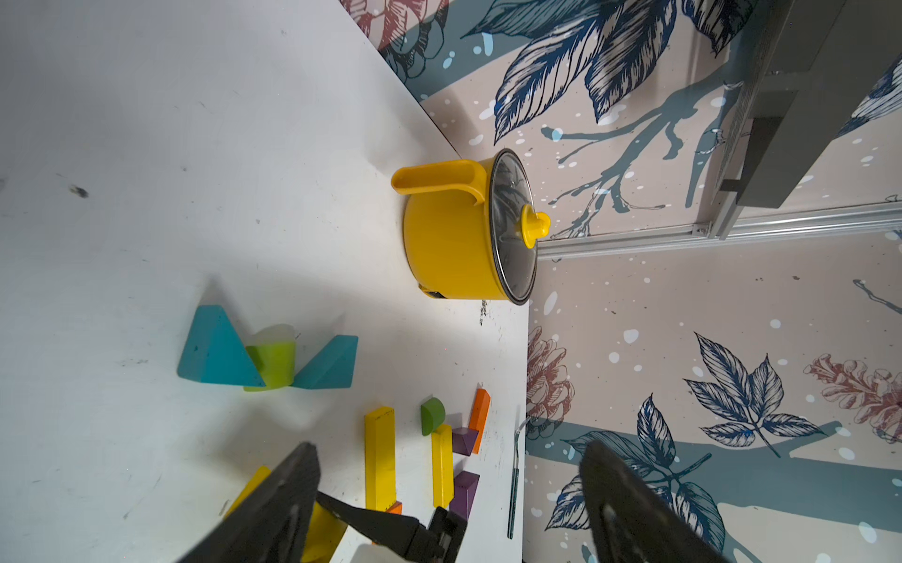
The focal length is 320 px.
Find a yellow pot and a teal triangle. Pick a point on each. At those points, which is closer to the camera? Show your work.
Yellow pot: at (474, 227), depth ≈ 32.4 cm
Teal triangle: at (214, 360), depth ≈ 18.1 cm
Compare the depths: 18.1 < 32.4
Closer: teal triangle
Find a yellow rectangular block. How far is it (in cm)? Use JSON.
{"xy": [443, 456], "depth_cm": 41.2}
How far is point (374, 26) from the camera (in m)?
0.372
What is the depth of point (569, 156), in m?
0.575
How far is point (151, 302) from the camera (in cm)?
18.2
